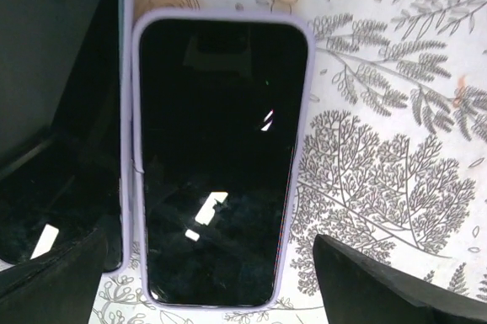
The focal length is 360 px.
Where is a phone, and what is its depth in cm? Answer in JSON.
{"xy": [222, 62], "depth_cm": 14.9}
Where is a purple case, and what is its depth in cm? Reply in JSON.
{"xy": [163, 13], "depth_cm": 14.1}
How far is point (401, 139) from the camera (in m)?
0.17
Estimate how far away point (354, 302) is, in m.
0.11
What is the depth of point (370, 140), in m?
0.17
